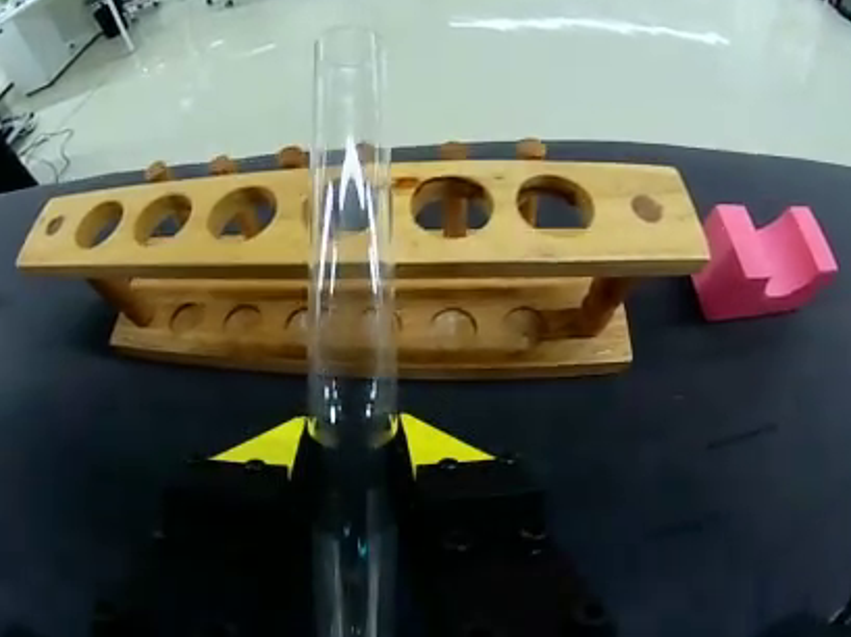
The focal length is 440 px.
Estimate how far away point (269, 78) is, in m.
1.924
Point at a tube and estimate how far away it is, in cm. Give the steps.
Location: (352, 296)
Edges: (308, 380), (394, 380)
Size in pixels = 394 − 308 = 86 px
True size ≈ 1.9 cm
Distance from the camera = focal length × true size ÷ size in pixels = 440 × 1.9 ÷ 86 = 9.7 cm
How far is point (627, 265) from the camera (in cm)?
10.0
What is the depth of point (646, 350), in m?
0.162
